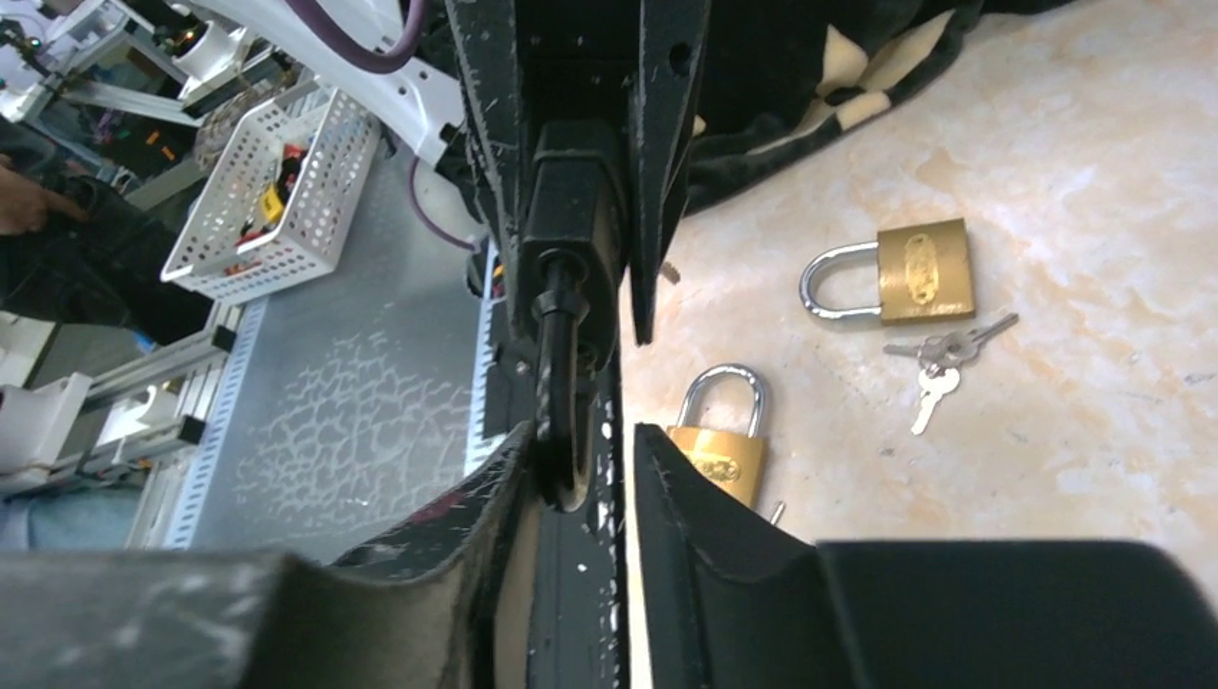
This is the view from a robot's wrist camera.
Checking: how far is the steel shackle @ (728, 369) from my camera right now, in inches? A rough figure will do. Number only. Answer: 16
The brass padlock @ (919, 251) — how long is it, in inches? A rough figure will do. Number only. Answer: 4
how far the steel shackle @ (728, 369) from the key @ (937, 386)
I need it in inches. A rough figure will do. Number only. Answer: 5
